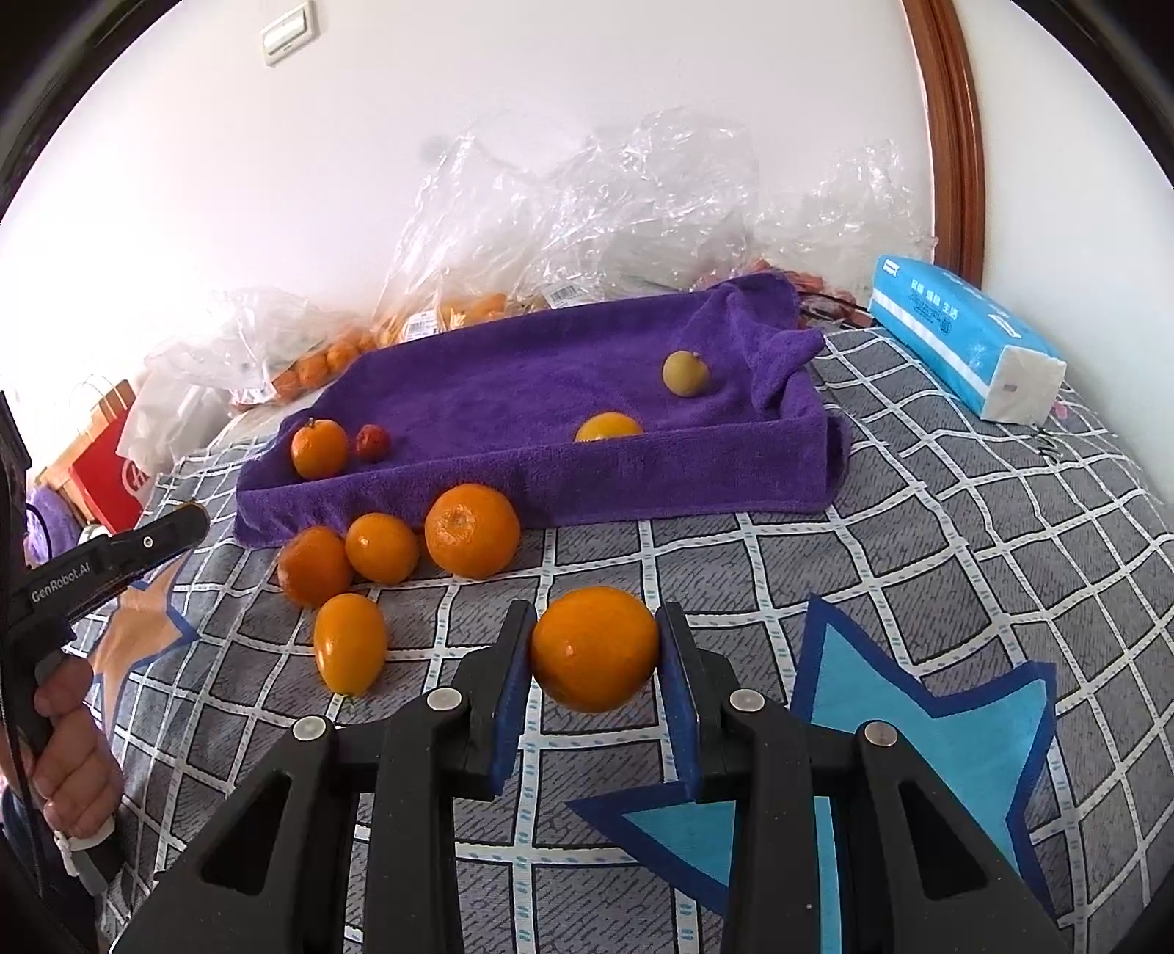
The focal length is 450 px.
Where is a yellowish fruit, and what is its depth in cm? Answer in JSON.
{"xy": [687, 372], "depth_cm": 25.5}
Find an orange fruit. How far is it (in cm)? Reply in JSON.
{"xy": [595, 649], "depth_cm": 9.5}
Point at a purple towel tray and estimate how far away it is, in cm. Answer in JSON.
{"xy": [512, 380], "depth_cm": 32.6}
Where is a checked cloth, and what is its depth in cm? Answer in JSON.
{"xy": [955, 529], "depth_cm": 13.8}
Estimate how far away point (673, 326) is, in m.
0.330
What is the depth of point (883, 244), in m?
0.341
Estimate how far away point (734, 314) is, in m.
0.286
